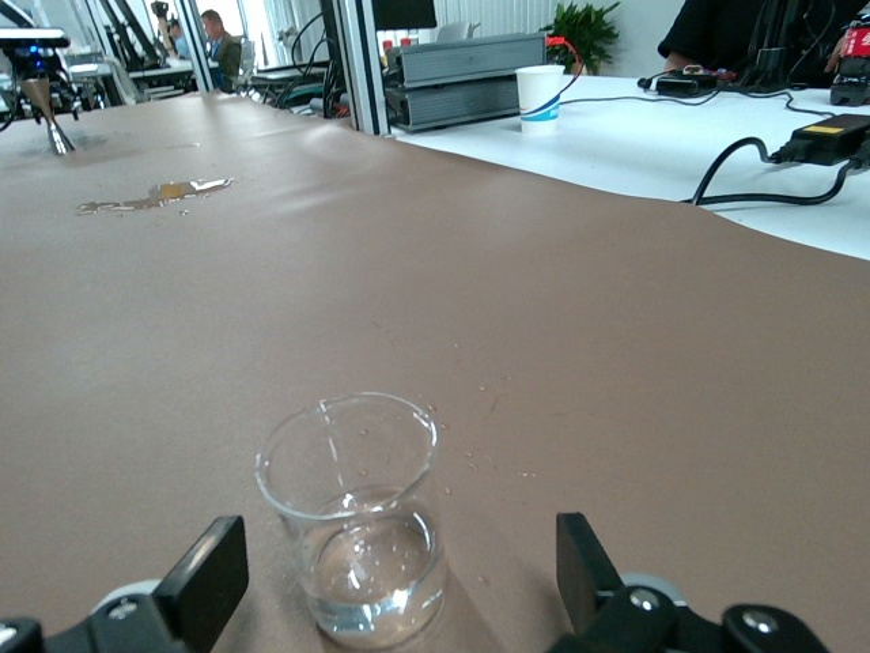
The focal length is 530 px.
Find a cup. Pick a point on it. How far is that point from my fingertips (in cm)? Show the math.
Where the fingertips would meet: at (403, 520), depth ≈ 16.4 cm
Cup: at (345, 465), depth ≈ 21.7 cm
Forward = object depth − fingertip depth = 21.7 − 16.4 = 5.3 cm
Right of the fingertips ≈ -2.7 cm
Down from the fingertips ≈ -0.3 cm
Straight-line distance = √(forward² + right² + down²) = √(5.3² + (-2.7)² + (-0.3)²) = 6.0 cm
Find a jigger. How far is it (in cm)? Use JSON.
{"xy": [37, 91], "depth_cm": 89.8}
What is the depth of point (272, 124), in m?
1.002
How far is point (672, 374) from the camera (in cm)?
24.7
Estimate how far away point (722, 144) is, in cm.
62.7
